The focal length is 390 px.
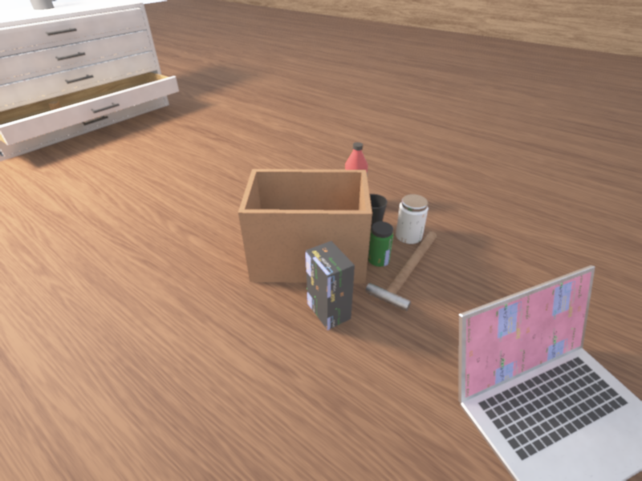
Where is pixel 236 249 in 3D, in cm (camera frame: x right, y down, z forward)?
(-24.2, 2.6, 111.0)

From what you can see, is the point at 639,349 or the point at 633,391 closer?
the point at 633,391

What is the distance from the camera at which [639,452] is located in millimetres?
669

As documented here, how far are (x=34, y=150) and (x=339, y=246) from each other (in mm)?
1461

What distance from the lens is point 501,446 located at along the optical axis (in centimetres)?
67.7

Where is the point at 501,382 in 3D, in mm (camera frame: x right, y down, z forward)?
(358, 282, 767)

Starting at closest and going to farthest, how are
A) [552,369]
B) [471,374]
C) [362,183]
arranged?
[471,374], [552,369], [362,183]

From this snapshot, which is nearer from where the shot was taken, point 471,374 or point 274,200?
point 471,374

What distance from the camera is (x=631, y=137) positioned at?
66.15 inches

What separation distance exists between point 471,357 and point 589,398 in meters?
0.261

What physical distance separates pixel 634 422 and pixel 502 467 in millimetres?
272

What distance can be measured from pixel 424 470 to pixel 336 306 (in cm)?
34.4

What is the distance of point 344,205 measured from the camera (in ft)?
3.536

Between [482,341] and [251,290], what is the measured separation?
0.550 m

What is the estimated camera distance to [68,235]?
3.823 ft

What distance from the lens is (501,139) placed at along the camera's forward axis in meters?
1.673

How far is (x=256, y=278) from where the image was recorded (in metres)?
1.002

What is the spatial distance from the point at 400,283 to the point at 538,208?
2.042 ft

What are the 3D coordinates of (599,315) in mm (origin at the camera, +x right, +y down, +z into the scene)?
(660, 178, 919)

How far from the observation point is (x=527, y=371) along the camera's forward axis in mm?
787

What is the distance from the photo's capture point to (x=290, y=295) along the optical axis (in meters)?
0.973

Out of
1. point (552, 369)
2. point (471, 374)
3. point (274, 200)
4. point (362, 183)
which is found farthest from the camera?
point (274, 200)
